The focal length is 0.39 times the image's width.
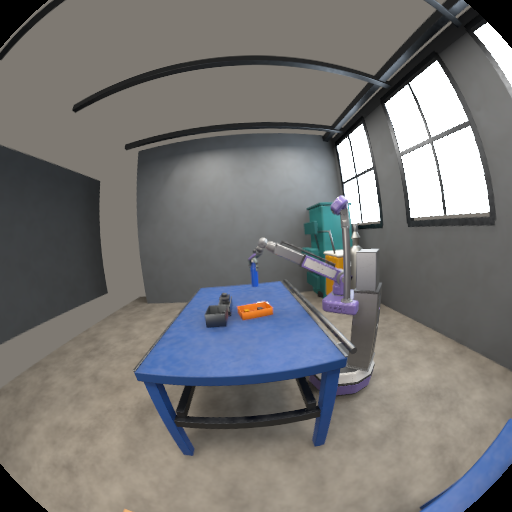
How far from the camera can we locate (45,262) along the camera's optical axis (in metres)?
2.74

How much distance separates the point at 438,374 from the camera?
3.440 ft

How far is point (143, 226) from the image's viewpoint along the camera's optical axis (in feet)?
13.35

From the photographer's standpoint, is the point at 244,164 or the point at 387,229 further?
the point at 244,164

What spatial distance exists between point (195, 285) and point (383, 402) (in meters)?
4.04

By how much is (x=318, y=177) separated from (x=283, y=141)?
46.71 inches

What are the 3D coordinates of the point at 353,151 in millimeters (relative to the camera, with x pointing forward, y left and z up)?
(3375, -2017, 2162)

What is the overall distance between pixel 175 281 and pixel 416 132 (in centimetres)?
523.8

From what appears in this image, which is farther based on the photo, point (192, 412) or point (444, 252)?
point (444, 252)

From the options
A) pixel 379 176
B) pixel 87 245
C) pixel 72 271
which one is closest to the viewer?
pixel 379 176

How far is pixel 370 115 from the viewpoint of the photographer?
2.48 m

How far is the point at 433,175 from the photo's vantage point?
5.340 ft

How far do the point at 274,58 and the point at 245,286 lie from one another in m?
2.91

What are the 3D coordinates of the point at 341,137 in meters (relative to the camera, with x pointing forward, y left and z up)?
(3.656, -1.936, 2.684)

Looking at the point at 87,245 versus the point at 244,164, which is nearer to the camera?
the point at 244,164

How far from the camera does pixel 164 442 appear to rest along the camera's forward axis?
85.0 cm

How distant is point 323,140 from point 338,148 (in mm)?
447

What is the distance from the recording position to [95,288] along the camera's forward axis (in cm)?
465.4

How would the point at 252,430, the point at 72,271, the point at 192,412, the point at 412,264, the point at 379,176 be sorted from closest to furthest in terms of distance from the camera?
the point at 252,430
the point at 192,412
the point at 412,264
the point at 379,176
the point at 72,271

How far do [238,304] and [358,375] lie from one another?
3.803 ft

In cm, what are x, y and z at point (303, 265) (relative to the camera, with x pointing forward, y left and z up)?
(143.4, -35.0, -7.0)

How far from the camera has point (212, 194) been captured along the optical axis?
411.8 cm

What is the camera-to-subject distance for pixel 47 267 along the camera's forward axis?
2801 millimetres
